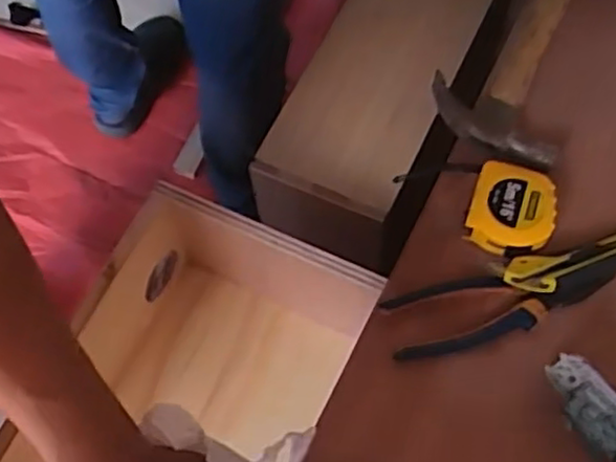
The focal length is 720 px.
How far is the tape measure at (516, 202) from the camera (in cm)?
59.4
